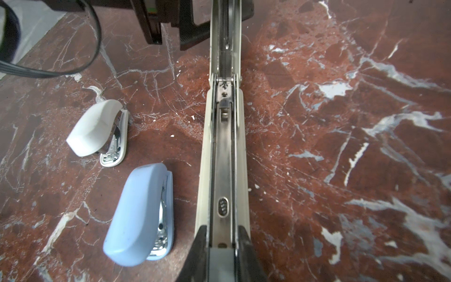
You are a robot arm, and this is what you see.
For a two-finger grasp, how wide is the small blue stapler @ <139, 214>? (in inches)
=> 1.6 inches
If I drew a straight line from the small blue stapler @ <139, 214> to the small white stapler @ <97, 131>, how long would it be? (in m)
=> 0.086 metres
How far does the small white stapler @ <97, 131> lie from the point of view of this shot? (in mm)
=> 138 millimetres
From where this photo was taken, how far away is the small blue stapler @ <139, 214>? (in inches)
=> 3.8 inches
